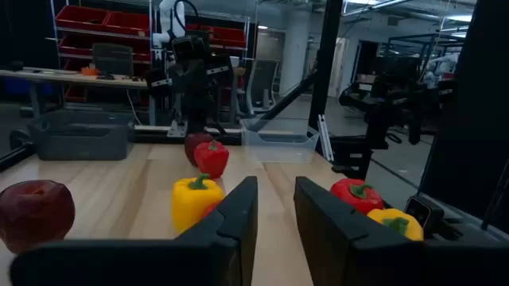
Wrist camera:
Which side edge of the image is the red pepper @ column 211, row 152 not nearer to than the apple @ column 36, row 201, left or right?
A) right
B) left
B
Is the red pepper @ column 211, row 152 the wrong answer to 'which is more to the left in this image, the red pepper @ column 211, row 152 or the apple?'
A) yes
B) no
A
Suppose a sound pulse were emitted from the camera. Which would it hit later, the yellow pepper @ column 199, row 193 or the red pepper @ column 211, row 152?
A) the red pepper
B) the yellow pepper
A
